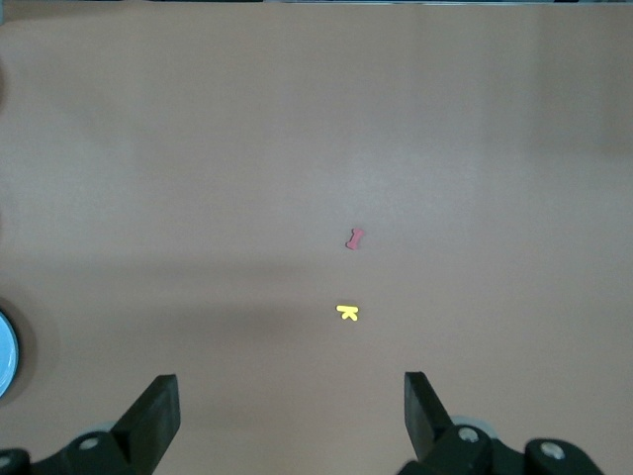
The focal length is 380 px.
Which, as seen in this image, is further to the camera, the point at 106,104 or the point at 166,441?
the point at 106,104

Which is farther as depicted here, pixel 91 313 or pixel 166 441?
pixel 91 313

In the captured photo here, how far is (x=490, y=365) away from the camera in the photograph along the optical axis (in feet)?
2.002

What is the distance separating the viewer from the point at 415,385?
0.137 m

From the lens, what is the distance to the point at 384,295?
608 millimetres

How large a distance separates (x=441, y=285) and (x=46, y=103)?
2.267ft

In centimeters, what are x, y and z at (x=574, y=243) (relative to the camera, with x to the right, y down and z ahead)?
(40.3, 0.8, 59.8)

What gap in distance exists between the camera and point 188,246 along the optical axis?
61.0 cm

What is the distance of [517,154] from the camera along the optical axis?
594mm

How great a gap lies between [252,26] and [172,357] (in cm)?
54.2

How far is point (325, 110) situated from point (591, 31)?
1.395ft

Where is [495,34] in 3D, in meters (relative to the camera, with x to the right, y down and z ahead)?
(0.273, -0.317, 0.586)

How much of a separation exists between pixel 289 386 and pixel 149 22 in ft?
2.029

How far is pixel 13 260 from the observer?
61.7 centimetres

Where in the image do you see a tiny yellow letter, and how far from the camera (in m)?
[347,314], 0.606 m

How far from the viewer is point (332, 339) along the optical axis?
61.3cm

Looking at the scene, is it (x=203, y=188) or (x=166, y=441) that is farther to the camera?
(x=203, y=188)

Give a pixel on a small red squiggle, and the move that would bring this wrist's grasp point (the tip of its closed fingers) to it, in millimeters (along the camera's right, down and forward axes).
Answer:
(356, 238), offset (70, -60, 440)

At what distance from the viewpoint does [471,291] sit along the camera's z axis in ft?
1.985
